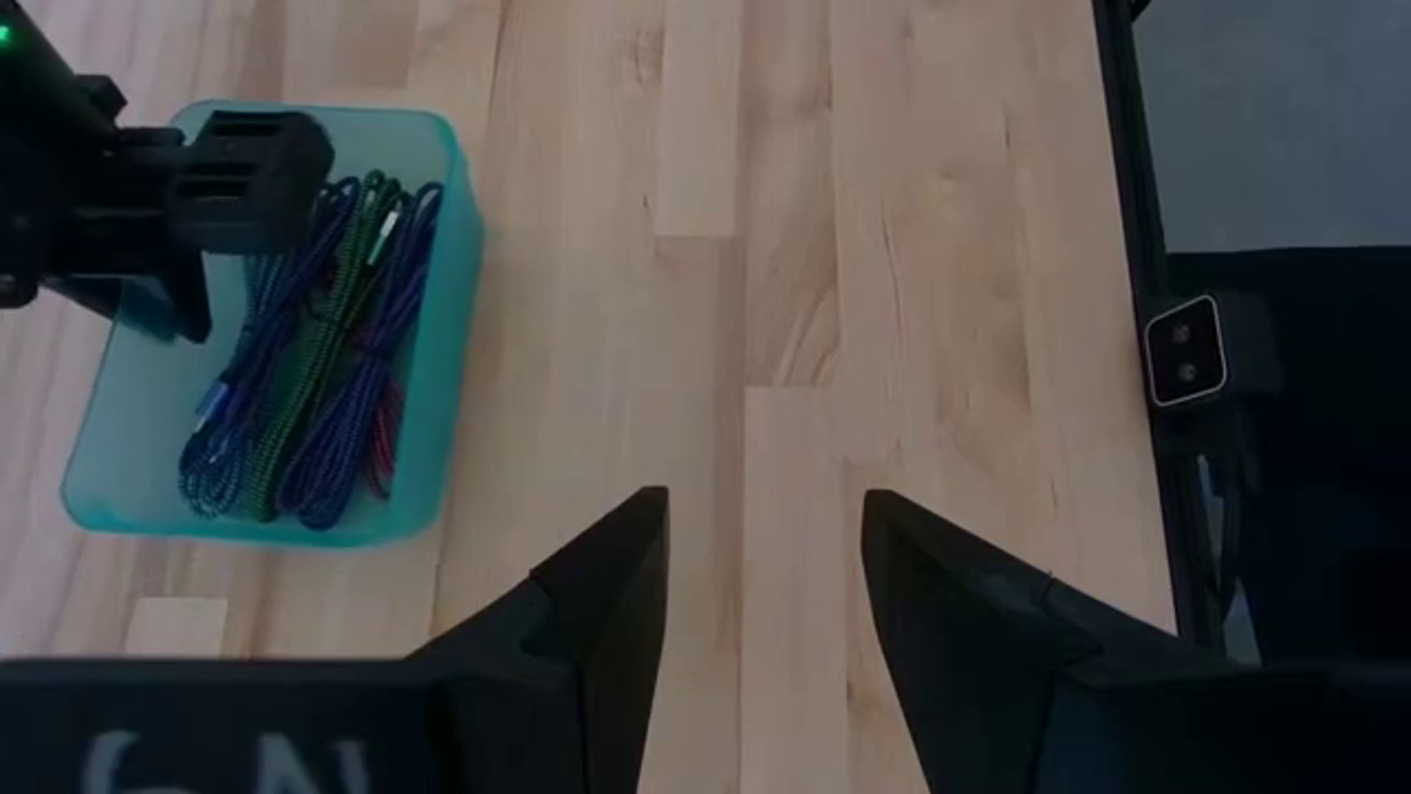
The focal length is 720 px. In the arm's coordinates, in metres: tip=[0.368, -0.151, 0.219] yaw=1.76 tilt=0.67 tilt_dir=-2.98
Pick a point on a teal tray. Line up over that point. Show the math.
Teal tray: pixel (159, 373)
Going straight down, the gripper lands at: (725, 605)
Offset right in the image ≈ -0.268 m
Offset up in the image ≈ 0.105 m
Image right, in the arm's axes = (cos(yaw), sin(yaw)) = (cos(1.76), sin(1.76)) = (-0.188, 0.982)
Image up, in the arm's axes = (-sin(yaw), cos(yaw)) = (-0.982, -0.188)
Move = offset right × image right + offset up × image up = -0.268 × (-0.188, 0.982) + 0.105 × (-0.982, -0.188) = (-0.053, -0.283) m
Goal = tip + move = (0.368, -0.151) + (-0.053, -0.283) = (0.315, -0.434) m
Length of the move = √((-0.053)² + (-0.283)²) = 0.288 m
Lined up to begin with (within 0.02 m)? 0.288 ≥ 0.02, so no
